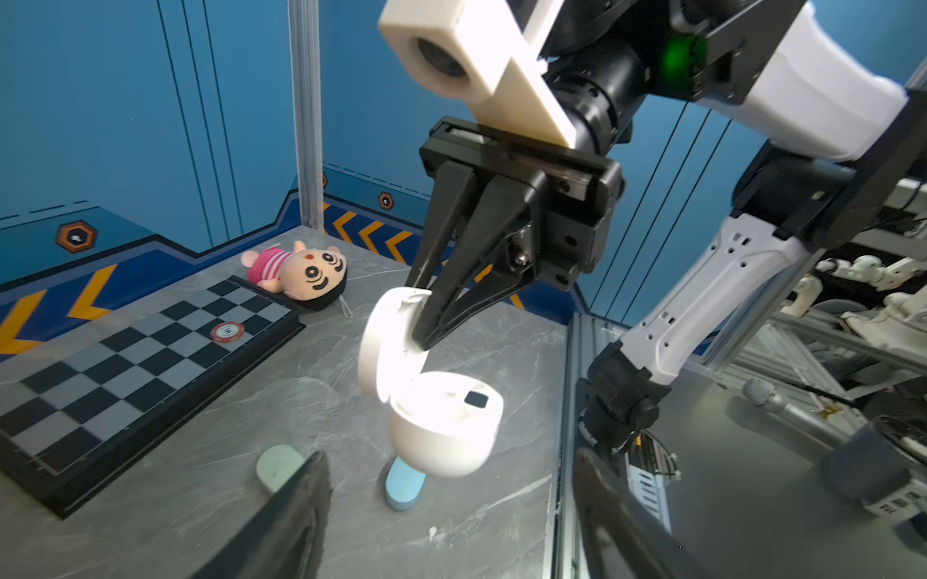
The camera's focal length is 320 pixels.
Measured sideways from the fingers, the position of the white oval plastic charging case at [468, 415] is 7 mm to the right.
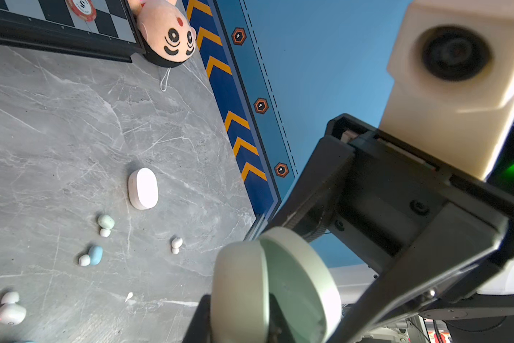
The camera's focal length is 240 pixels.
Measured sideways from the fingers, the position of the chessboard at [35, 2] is 227 mm to the left.
